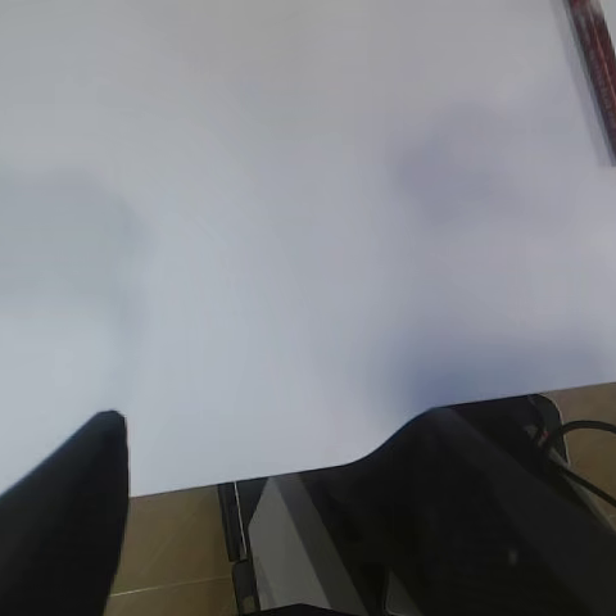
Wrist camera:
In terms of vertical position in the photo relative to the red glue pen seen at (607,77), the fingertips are further down.
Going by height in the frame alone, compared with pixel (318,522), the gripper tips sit higher.
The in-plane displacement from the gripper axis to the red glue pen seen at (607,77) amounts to 19.2 cm to the right and 5.5 cm up.
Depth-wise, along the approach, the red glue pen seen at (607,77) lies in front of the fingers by 27.9 cm.
